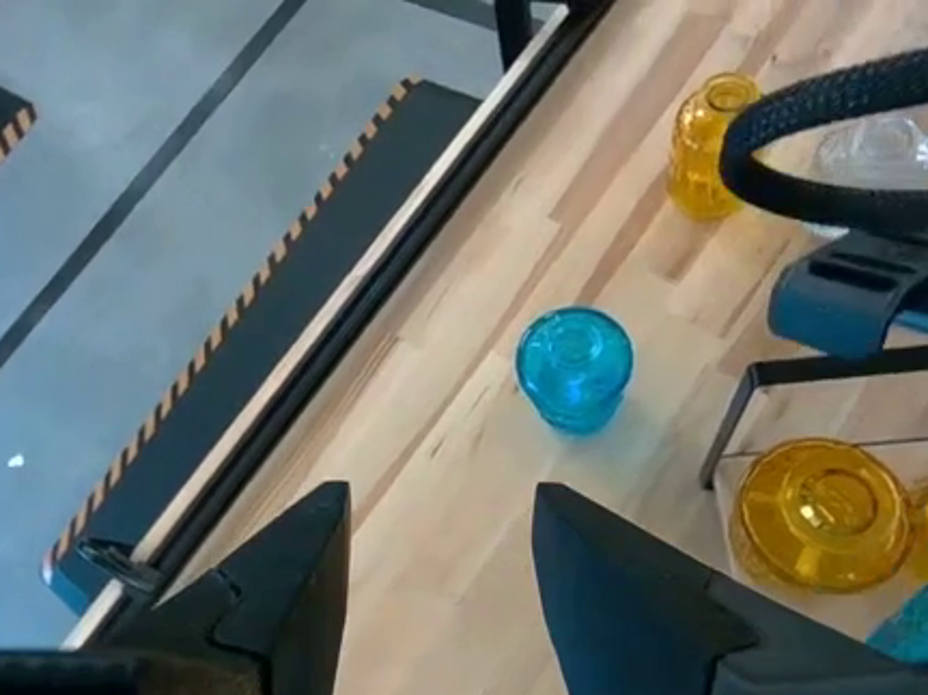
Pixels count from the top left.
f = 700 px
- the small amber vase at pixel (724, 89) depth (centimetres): 44.4
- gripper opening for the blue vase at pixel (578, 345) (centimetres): 6.5
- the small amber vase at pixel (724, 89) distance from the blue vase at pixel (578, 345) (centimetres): 19.8
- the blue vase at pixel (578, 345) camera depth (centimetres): 41.4
